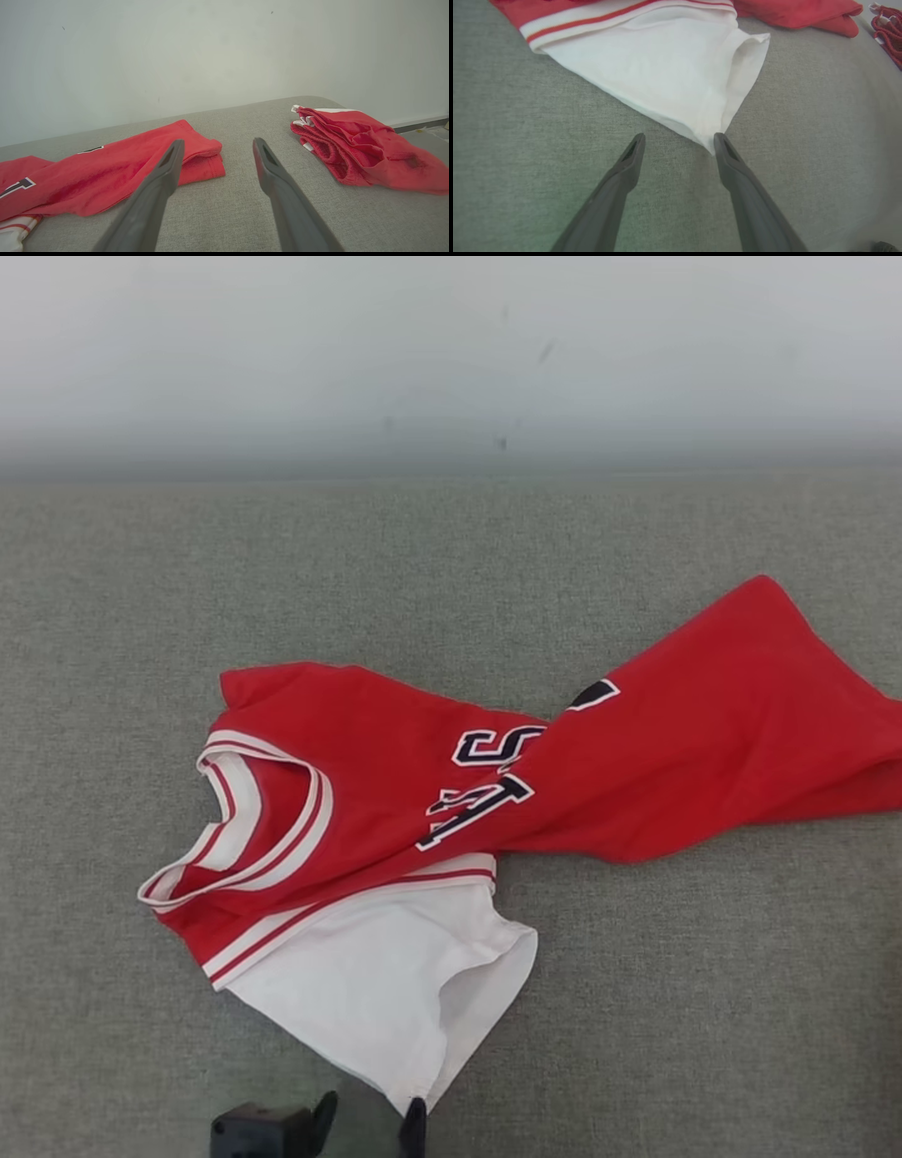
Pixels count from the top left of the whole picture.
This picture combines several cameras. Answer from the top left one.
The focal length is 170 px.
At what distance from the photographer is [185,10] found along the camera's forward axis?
0.457 m

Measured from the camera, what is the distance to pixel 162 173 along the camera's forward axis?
0.081 meters

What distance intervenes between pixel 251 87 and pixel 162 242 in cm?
52.7

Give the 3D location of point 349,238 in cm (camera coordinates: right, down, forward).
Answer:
(12.5, 10.2, 16.7)

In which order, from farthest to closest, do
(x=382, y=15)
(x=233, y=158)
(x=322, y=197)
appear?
(x=382, y=15) > (x=233, y=158) > (x=322, y=197)

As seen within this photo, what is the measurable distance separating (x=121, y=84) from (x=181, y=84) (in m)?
0.187

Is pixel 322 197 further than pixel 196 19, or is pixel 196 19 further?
pixel 196 19

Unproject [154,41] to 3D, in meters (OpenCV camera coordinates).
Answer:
(-0.203, -0.278, 0.487)

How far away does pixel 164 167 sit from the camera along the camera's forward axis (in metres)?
0.085

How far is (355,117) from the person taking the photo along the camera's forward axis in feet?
0.929

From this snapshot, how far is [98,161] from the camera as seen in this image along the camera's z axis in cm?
22.4

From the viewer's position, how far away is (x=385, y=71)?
60.6cm

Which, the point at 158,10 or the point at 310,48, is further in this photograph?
the point at 310,48

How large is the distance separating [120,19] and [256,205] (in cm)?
56.9

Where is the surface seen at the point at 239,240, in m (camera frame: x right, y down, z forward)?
(0.015, 0.105, 0.174)

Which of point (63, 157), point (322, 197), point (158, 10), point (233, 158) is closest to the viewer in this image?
point (322, 197)

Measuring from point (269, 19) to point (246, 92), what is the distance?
0.222m

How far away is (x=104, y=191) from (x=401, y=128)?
1116mm

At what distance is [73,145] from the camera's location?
355 mm

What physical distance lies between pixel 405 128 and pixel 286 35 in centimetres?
74.7

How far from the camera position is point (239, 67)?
552mm

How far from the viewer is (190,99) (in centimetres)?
58.9

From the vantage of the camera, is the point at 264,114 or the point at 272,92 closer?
the point at 264,114
